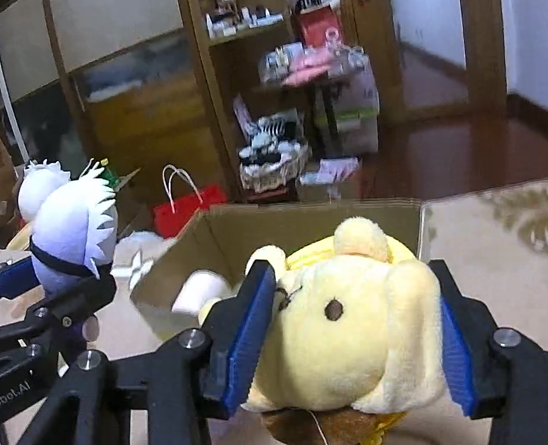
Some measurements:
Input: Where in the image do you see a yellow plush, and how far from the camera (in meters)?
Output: 351,327, 0.11 meters
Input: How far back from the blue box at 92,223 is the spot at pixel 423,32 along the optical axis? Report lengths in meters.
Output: blue box not visible
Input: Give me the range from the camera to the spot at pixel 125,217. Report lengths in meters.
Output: approx. 1.33 meters
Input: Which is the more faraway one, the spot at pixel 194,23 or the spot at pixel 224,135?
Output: the spot at pixel 224,135
